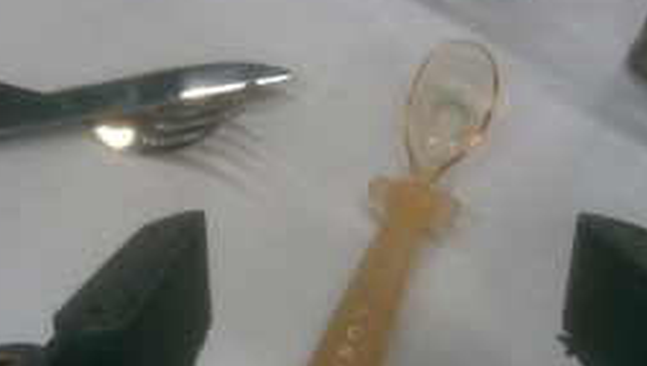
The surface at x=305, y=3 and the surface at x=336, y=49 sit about 0.027m from each other.
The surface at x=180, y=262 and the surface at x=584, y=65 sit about 0.164m from each other.
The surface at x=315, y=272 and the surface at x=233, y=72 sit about 0.077m from each other.
